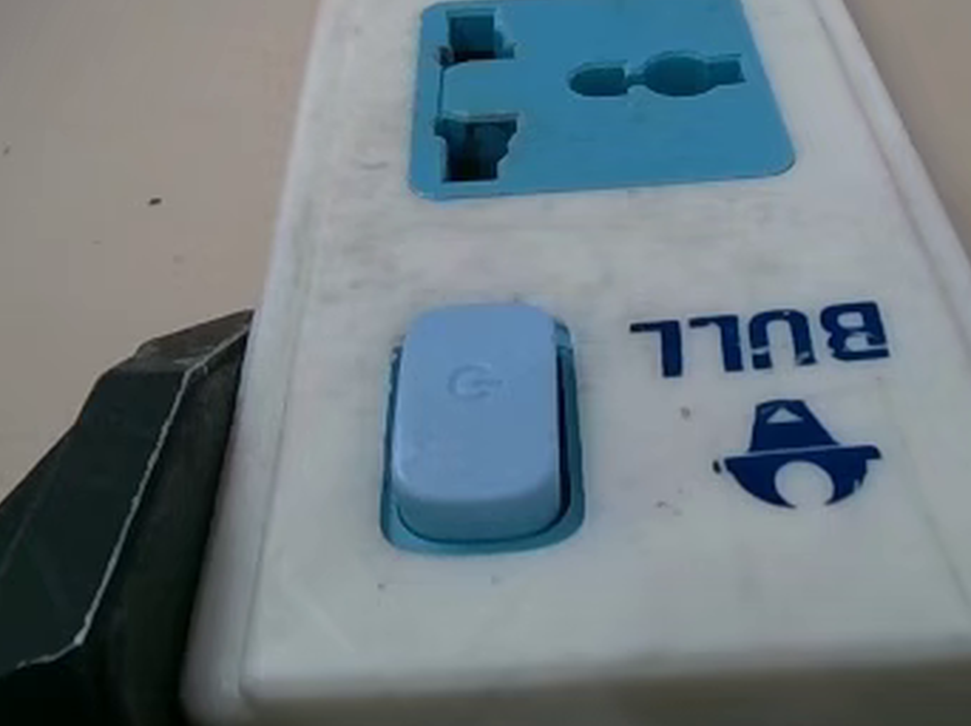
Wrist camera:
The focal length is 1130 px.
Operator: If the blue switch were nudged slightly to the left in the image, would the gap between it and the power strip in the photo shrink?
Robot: No.
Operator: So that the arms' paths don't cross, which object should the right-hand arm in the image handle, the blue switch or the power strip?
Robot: The power strip.
